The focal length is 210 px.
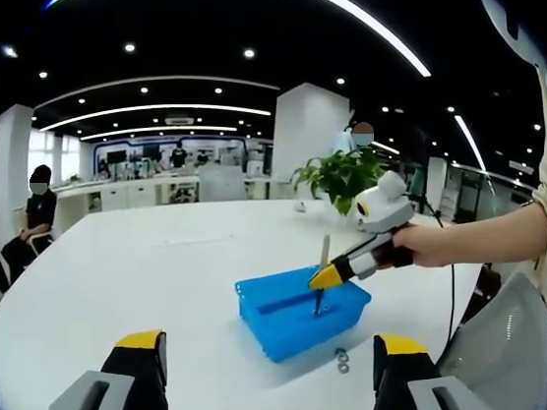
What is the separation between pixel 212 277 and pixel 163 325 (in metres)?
0.157

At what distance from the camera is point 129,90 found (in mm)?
3053

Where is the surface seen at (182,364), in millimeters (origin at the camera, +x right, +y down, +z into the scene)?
(-109, 182, 172)

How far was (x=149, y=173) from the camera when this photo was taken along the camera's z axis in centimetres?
478.0

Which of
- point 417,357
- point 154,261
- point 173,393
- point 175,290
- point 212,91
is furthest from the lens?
point 212,91

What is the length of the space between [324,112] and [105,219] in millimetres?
3514

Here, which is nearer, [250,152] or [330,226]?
[330,226]

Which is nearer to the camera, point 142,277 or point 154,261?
point 142,277

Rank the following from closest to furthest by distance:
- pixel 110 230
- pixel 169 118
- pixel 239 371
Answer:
pixel 239 371
pixel 110 230
pixel 169 118

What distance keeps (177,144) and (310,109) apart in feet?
11.840

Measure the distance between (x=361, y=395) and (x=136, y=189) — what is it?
2.825 metres

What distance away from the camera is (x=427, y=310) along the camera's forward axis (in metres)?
0.282

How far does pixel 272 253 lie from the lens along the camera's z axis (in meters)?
0.522

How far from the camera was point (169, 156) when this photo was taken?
4.961m

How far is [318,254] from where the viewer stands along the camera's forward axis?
0.538 metres

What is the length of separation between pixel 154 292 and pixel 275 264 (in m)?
0.271

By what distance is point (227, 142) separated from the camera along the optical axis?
533.4 cm

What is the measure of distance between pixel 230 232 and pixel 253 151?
16.754 feet

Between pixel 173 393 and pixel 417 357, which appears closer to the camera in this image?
pixel 417 357

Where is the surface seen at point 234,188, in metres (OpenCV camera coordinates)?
(-0.375, -0.166, 1.989)

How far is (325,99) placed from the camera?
329.8 cm

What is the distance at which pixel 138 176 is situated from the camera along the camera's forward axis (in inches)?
183.31

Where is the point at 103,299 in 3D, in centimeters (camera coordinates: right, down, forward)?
(-30.6, 15.4, 24.8)
